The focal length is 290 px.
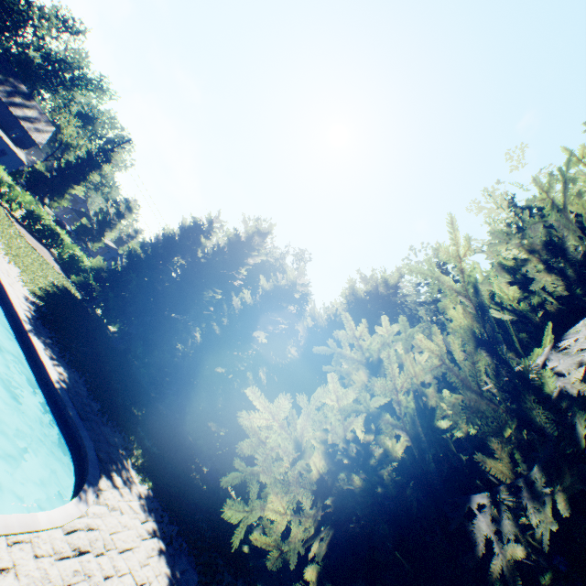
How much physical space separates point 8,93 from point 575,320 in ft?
232

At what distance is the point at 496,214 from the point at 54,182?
195 feet

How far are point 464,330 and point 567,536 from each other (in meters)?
2.53

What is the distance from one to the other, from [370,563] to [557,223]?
7501 mm

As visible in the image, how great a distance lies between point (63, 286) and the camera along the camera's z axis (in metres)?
19.6

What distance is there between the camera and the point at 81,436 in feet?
24.5

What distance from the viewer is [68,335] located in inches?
499

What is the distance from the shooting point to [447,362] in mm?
4473

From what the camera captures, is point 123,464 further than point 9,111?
No

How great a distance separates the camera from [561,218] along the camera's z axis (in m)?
6.33

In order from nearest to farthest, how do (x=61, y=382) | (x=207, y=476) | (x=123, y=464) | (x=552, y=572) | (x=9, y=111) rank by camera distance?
1. (x=552, y=572)
2. (x=123, y=464)
3. (x=61, y=382)
4. (x=207, y=476)
5. (x=9, y=111)

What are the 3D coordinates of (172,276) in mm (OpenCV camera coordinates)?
(-8077, -1075, 19656)

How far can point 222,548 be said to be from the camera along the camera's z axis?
31.2ft

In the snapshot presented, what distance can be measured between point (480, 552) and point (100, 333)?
67.1 ft

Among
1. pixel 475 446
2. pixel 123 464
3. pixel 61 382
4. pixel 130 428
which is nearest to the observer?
pixel 475 446

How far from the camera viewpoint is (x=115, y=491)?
6.96 meters

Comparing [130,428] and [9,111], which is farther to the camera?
[9,111]

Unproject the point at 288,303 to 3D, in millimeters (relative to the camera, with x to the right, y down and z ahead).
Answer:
(-275, 702, 19531)

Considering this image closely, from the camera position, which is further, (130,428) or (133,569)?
(130,428)

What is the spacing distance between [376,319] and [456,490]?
13.3 metres

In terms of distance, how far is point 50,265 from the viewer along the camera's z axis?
21125 millimetres

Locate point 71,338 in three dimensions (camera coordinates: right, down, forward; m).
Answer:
(-9.65, 1.98, 12.78)

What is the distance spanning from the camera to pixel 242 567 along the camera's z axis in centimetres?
967
